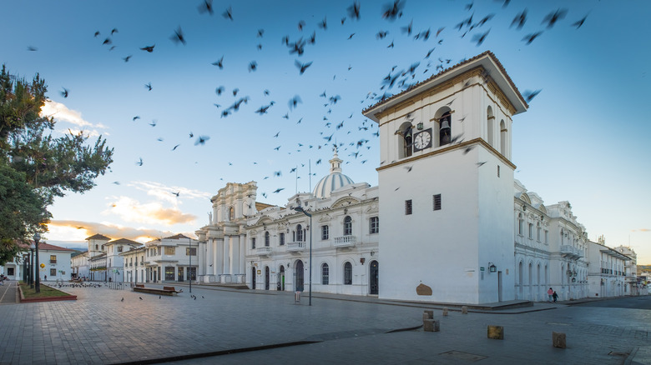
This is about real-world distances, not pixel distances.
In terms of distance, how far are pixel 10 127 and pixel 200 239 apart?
48.4 m

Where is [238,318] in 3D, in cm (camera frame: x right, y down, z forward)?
(-327, 511, 1542)

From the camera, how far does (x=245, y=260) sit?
49062 millimetres

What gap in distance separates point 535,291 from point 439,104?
18.1m

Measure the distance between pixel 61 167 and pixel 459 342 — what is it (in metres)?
22.0

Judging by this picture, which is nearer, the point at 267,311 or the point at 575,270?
the point at 267,311

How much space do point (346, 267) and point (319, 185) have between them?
17.9m

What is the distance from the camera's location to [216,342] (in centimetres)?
1029

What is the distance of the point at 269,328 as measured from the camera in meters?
12.8

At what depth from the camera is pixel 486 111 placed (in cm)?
2459

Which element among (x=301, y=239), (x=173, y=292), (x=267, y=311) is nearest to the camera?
(x=267, y=311)

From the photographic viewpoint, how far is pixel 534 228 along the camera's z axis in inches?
1334

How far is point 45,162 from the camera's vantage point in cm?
2158

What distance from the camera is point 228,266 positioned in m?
57.2

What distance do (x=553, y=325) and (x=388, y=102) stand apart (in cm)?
1681

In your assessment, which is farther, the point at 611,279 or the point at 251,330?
the point at 611,279

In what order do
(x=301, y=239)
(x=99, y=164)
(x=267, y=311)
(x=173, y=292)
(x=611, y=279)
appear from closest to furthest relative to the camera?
(x=267, y=311)
(x=99, y=164)
(x=173, y=292)
(x=301, y=239)
(x=611, y=279)

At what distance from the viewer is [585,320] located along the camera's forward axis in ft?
57.3

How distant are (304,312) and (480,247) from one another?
10.4 metres

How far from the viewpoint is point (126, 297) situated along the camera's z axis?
2677cm

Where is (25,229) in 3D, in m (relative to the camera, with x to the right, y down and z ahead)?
(-14.16, 2.22, 19.42)

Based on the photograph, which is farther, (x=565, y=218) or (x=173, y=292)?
(x=565, y=218)

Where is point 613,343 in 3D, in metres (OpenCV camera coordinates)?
(7.90, 4.43, 11.28)
